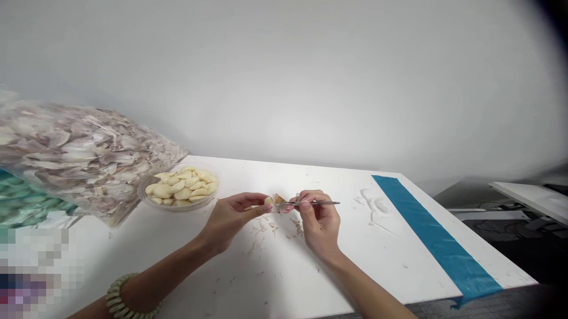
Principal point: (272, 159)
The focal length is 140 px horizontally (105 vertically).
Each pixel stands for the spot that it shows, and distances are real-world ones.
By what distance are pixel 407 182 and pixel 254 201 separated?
0.627 m

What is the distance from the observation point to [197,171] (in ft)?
1.006

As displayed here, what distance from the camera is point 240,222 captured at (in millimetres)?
194

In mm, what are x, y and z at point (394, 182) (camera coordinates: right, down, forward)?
(456, 115, 522)

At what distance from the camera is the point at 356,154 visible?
0.882 meters

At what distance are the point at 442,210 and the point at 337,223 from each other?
0.525 m

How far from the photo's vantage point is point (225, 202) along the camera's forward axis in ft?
0.721

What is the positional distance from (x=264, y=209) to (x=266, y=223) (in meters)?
0.104

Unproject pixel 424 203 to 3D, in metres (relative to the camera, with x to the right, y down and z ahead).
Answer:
(0.498, 0.192, 0.458)

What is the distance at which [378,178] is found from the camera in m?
0.520

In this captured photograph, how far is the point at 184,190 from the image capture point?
0.821ft

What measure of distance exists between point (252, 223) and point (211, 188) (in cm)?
12.6

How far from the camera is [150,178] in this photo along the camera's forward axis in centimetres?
27.5

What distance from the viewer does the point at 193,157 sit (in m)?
0.421

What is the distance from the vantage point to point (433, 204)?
0.465 metres

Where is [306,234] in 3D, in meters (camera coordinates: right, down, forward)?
(0.046, 0.137, 0.192)
